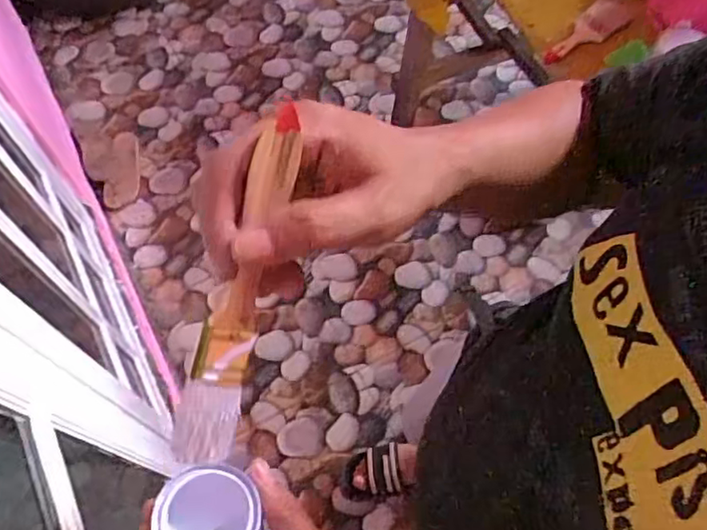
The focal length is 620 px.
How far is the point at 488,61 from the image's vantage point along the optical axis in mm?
1914

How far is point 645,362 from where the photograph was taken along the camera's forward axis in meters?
0.293

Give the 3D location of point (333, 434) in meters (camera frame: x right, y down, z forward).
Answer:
(-0.046, 0.401, 1.472)

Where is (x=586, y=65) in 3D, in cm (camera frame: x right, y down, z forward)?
(39.5, -33.8, 105.1)

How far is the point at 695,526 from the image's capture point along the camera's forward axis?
25.3 cm

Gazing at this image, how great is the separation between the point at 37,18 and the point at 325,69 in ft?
3.149

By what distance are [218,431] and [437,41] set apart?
6.056 ft

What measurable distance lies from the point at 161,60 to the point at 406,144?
191.3 cm

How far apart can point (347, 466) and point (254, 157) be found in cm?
127.4

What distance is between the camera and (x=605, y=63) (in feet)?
3.450

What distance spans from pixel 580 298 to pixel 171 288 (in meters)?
1.440

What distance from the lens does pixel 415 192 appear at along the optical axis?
0.289 meters

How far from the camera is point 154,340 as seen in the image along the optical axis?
57.73 inches

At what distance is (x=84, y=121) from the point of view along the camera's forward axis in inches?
72.10

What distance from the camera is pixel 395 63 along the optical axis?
6.574 ft

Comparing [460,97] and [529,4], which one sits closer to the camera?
[529,4]

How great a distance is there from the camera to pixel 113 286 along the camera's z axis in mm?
1391

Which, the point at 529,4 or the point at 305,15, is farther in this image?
the point at 305,15

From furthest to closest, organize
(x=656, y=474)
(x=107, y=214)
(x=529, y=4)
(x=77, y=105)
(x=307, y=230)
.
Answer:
(x=77, y=105) > (x=107, y=214) > (x=529, y=4) > (x=656, y=474) > (x=307, y=230)

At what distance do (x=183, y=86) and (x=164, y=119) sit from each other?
0.140 meters

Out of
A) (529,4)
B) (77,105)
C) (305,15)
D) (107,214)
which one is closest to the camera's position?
(529,4)

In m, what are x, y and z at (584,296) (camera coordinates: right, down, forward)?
(0.123, 0.017, 0.332)
